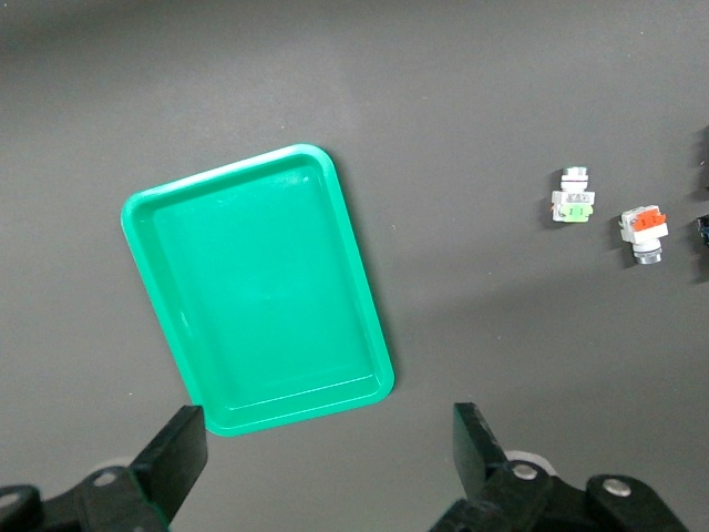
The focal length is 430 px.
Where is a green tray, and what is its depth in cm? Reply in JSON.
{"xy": [245, 246], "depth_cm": 53.7}
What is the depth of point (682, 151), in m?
0.491
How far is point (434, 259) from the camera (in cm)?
53.1
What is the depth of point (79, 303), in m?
0.563
